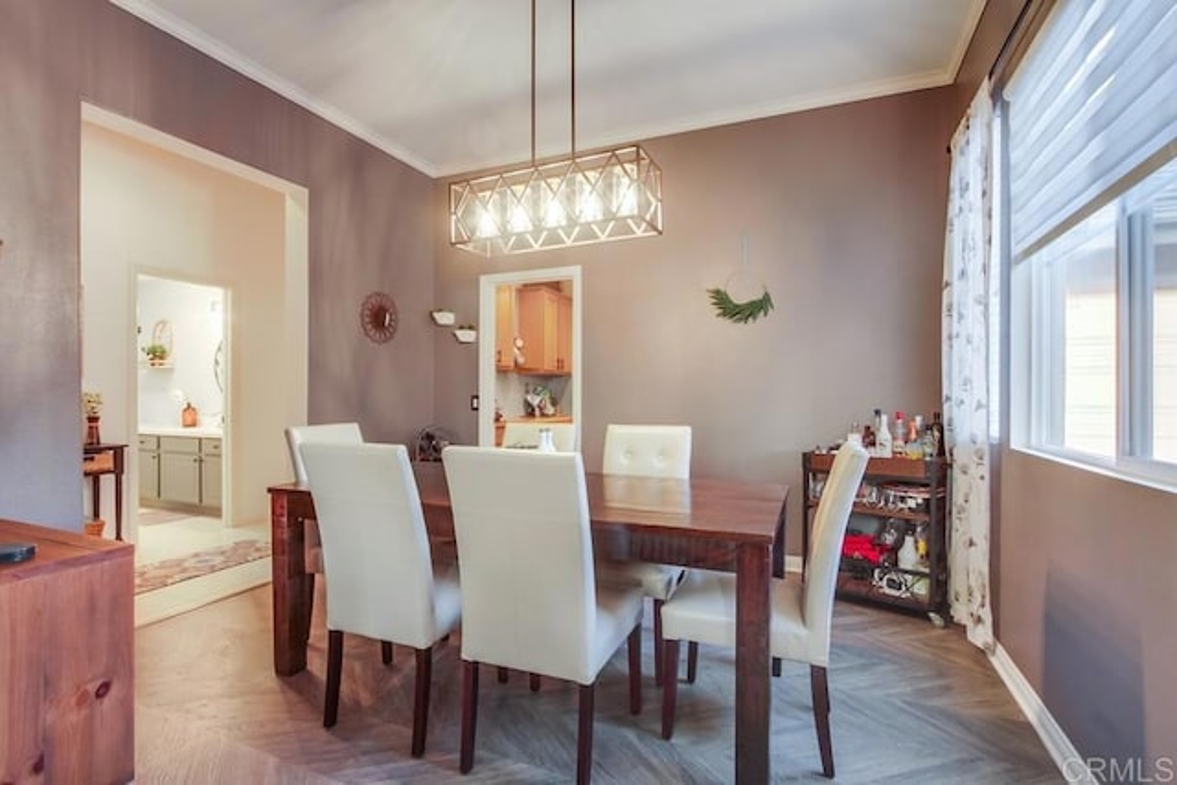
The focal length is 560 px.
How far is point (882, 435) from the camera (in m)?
3.053
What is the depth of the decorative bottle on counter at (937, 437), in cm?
297.5
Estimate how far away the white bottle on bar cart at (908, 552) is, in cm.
293.2
